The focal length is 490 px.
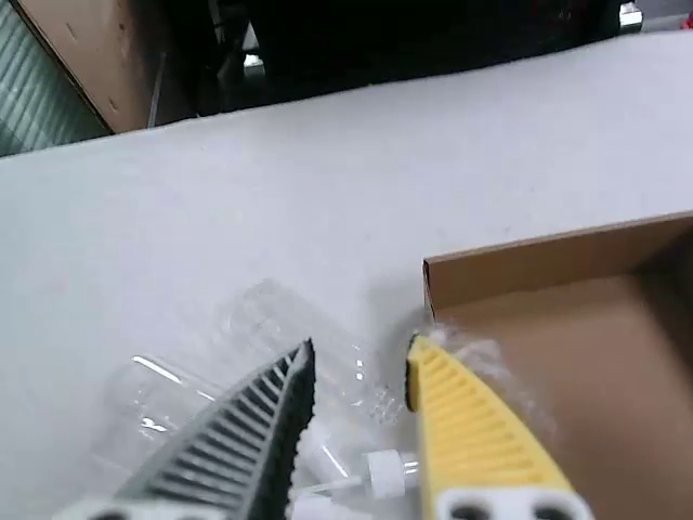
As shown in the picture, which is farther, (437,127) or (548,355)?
(437,127)

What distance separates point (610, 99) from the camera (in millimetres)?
391

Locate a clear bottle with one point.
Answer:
(218, 359)

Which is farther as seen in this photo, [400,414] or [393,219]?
[393,219]

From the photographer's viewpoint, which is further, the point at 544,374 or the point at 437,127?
the point at 437,127

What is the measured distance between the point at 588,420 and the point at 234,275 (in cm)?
22.6

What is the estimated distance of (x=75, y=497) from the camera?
0.871 feet

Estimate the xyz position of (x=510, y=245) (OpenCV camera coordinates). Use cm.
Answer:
(8.7, -0.8, 26.2)

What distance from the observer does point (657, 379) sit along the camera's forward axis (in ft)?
0.87

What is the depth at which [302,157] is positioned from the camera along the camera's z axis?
1.230 ft

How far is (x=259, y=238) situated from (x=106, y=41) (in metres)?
0.90

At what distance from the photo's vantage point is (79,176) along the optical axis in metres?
0.39

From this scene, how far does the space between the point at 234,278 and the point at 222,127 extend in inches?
5.67

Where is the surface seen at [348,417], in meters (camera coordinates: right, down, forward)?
(0.000, 0.087, 0.271)

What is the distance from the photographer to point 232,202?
35.7 cm

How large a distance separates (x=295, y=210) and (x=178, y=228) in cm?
8.4

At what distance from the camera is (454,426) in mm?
96

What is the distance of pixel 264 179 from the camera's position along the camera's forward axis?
0.37 m

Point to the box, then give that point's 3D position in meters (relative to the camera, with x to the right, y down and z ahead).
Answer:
[541,261], at (0.110, 0.000, 0.279)
